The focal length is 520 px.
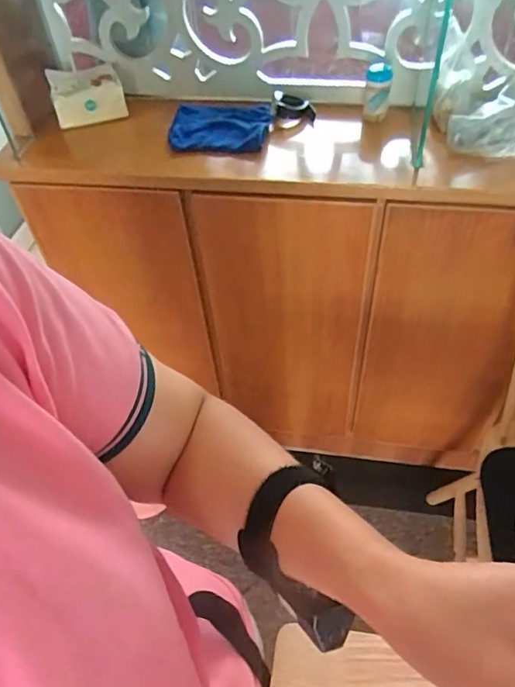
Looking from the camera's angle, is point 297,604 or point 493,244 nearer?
point 297,604

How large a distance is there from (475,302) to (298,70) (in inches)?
21.30

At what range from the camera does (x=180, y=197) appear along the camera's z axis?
2.945 feet

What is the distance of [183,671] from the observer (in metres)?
0.29

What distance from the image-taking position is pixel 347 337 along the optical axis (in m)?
1.04

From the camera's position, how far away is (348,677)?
51.6 centimetres

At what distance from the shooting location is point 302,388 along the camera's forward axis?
1.12m

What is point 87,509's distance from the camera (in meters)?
0.26

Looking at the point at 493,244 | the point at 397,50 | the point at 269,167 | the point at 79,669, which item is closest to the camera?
the point at 79,669

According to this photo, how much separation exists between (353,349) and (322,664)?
63.4 centimetres

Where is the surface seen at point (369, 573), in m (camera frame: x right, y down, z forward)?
(0.053, 0.109, 0.242)

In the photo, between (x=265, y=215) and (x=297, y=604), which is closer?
(x=297, y=604)

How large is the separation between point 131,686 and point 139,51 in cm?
107.2

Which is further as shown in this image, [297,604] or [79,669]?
[297,604]

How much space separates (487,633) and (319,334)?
33.72 inches

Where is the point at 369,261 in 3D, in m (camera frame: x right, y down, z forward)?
(0.197, -0.143, 0.926)

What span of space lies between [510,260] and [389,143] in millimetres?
336

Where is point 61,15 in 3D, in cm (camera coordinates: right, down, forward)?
(-36.2, -60.5, 100.6)

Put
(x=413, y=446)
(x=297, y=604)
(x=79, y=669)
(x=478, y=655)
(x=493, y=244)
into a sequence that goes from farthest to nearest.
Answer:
(x=413, y=446)
(x=493, y=244)
(x=297, y=604)
(x=79, y=669)
(x=478, y=655)

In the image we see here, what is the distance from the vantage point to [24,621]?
0.690 feet

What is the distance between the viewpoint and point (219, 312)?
1.04m

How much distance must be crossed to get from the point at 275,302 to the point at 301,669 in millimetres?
632

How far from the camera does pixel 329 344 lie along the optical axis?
105.6cm
